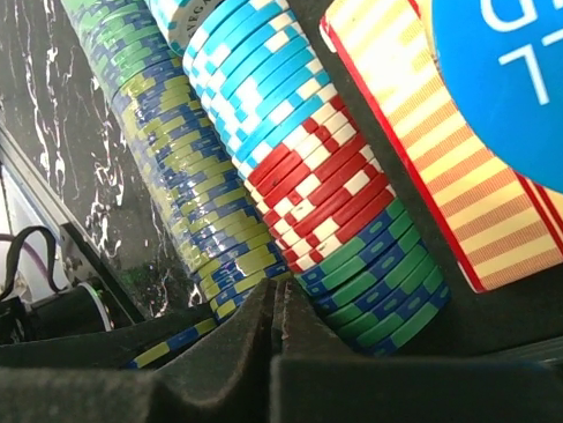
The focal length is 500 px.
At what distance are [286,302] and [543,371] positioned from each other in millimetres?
88

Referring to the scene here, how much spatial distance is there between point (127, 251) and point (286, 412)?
376mm

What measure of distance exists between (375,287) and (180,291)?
0.803ft

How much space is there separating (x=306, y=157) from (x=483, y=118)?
0.171 ft

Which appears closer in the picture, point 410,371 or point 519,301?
point 410,371

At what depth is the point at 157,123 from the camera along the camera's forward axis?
16.3cm

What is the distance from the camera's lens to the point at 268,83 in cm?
11.8

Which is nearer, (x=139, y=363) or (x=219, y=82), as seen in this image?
(x=219, y=82)

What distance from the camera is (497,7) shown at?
0.205 ft

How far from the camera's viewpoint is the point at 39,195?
54.2 cm

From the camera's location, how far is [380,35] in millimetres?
95

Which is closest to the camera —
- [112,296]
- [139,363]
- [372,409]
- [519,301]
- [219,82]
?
[372,409]

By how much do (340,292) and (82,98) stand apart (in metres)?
0.321

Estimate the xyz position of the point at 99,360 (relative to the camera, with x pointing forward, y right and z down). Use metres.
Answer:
(0.143, -0.052, 0.042)

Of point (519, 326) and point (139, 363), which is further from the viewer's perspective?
point (139, 363)

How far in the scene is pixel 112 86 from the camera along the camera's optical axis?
0.172 meters

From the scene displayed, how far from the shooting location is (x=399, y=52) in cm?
9.3

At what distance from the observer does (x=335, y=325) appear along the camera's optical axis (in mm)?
117

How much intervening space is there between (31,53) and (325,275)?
0.415 m

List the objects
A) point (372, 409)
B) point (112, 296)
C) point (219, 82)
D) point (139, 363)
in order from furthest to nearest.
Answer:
point (112, 296)
point (139, 363)
point (219, 82)
point (372, 409)

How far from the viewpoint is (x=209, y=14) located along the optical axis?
5.12 inches

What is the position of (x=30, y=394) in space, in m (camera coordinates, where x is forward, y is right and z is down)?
(0.033, -0.016, 0.012)

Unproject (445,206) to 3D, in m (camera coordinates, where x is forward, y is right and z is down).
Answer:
(0.094, 0.031, -0.001)
